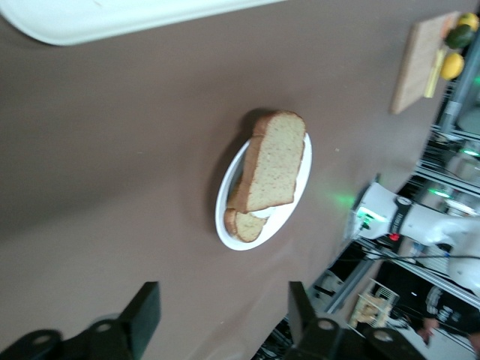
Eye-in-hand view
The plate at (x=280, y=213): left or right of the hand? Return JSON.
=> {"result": "right"}
